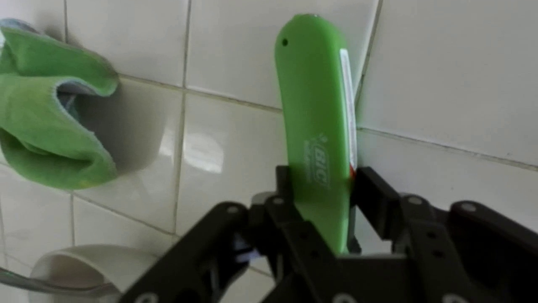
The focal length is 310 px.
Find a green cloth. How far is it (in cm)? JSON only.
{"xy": [55, 152], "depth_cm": 22.4}
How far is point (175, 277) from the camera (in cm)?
8.6
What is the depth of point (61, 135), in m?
0.205
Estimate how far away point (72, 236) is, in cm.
29.4
